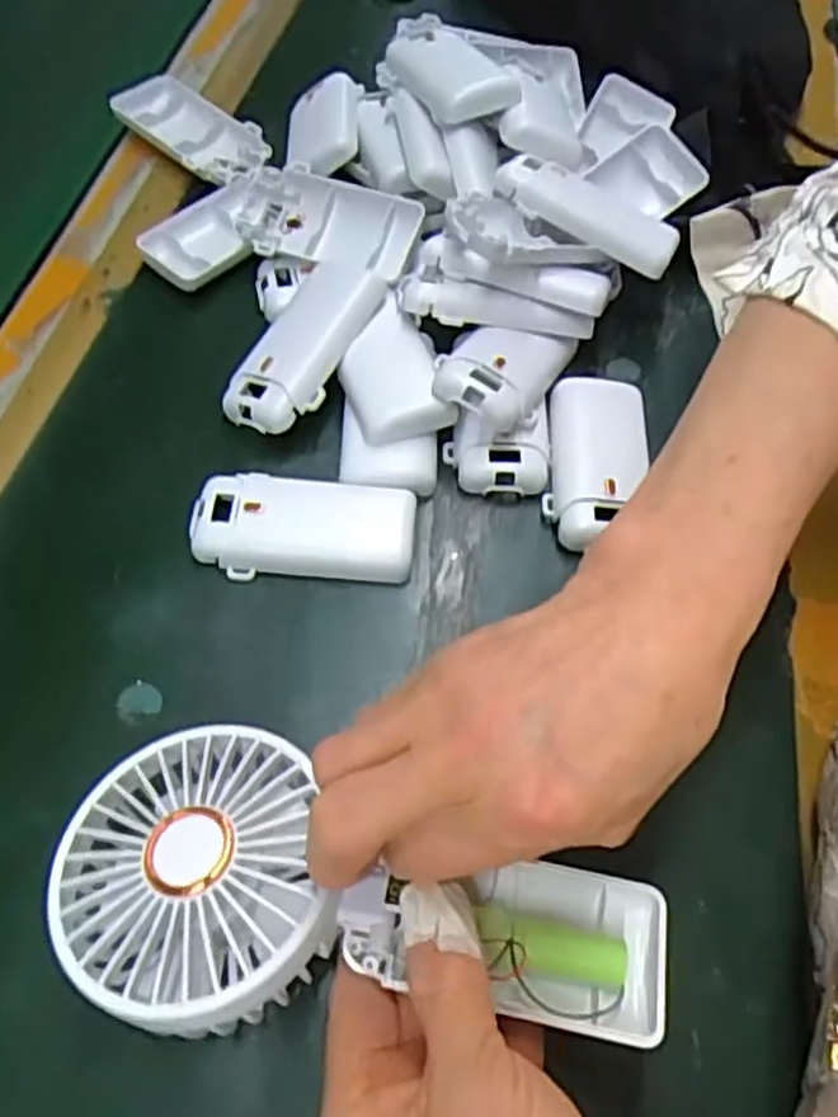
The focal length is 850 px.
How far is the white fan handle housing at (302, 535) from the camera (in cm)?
36.0
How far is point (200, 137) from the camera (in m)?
0.485
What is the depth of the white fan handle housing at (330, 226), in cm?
42.4
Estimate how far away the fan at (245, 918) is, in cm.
25.2
